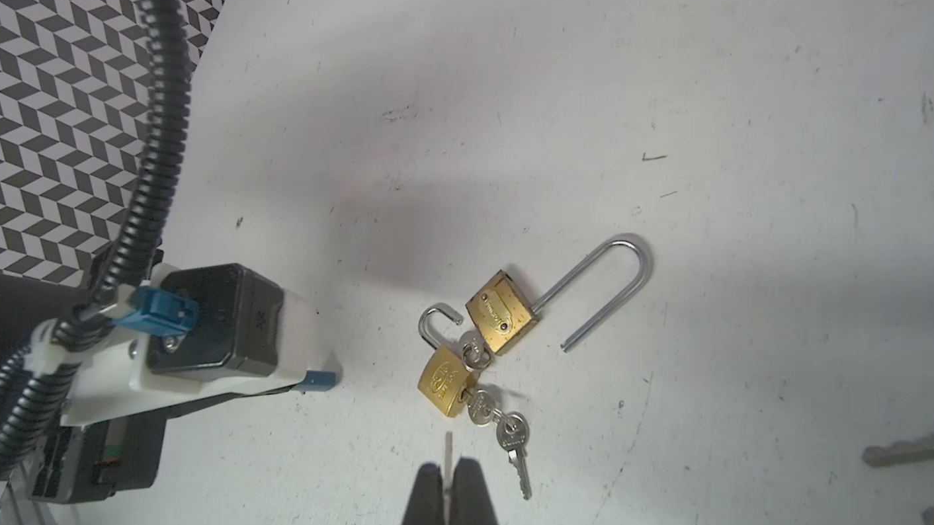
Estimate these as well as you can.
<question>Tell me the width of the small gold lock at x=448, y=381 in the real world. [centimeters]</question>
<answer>2.5 centimeters or so.</answer>
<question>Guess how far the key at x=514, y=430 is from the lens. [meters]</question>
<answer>Around 0.196 meters.</answer>
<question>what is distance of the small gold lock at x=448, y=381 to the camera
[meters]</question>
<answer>That's 0.214 meters.</answer>
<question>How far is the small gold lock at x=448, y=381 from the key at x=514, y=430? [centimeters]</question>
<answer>I'd say 3.7 centimeters.</answer>
